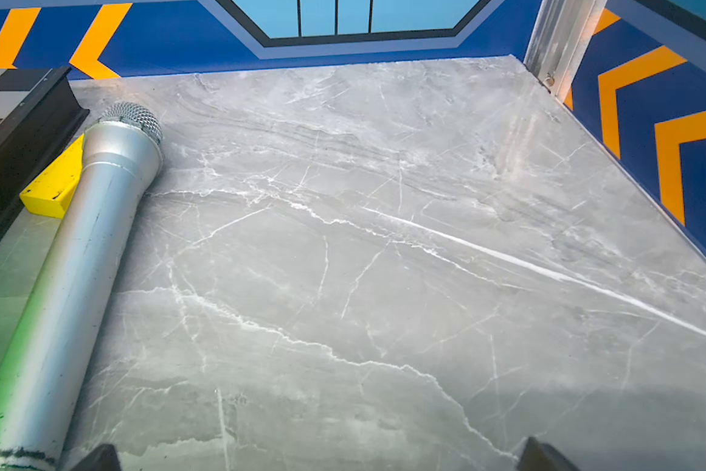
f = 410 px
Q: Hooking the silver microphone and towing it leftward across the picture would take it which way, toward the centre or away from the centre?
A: away from the centre
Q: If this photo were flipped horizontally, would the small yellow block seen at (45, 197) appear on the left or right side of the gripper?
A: right
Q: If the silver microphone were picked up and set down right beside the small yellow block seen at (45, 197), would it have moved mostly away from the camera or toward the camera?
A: away from the camera
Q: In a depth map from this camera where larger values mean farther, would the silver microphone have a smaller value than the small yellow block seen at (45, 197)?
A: yes
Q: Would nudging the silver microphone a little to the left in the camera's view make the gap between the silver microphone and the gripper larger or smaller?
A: larger
